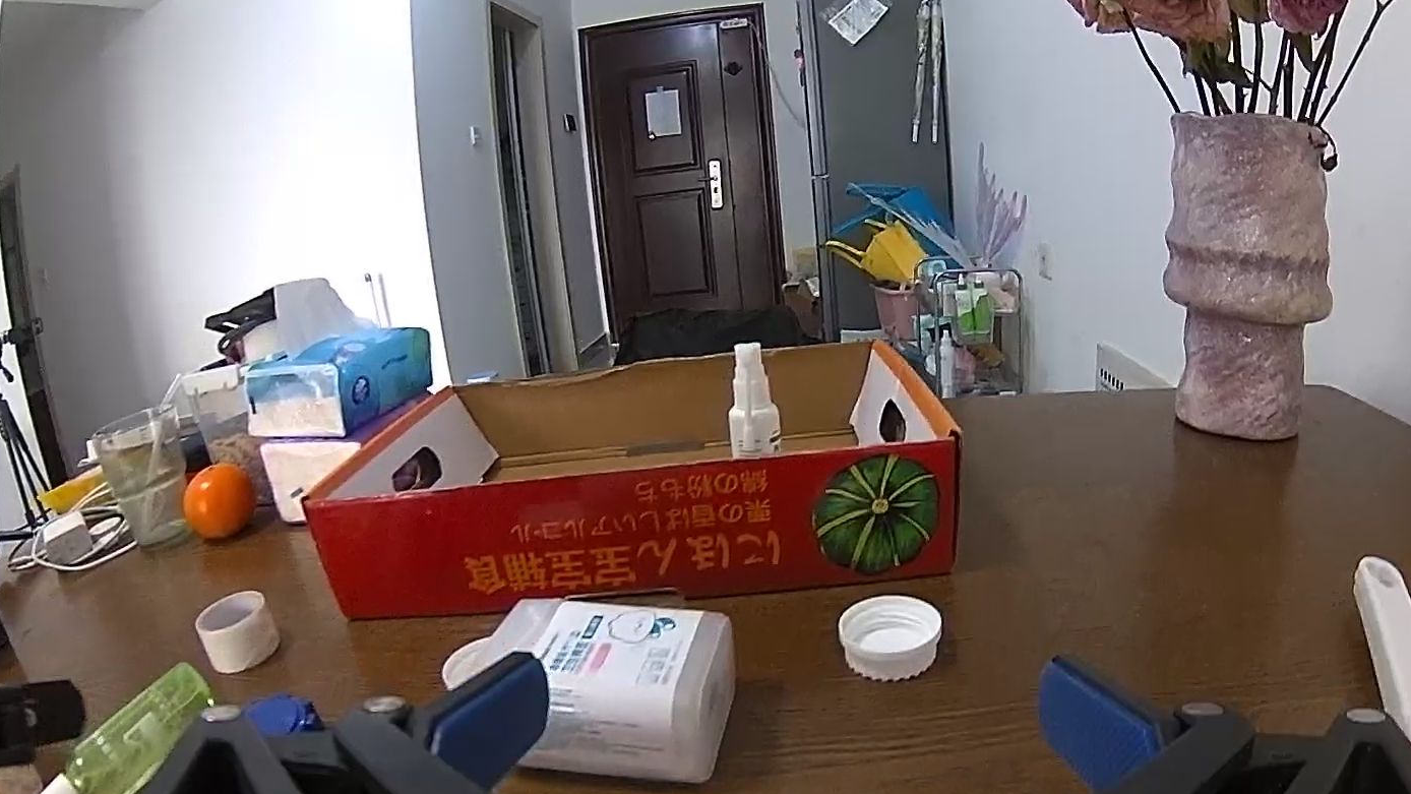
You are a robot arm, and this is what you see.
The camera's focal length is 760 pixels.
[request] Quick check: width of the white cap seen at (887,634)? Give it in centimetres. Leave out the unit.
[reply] 4.1
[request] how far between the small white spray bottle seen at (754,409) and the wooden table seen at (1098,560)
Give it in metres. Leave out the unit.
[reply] 0.204
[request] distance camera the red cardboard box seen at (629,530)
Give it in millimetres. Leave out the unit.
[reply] 341
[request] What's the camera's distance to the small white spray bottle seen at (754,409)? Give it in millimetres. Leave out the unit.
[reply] 424
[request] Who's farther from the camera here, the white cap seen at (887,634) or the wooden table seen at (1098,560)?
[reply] wooden table
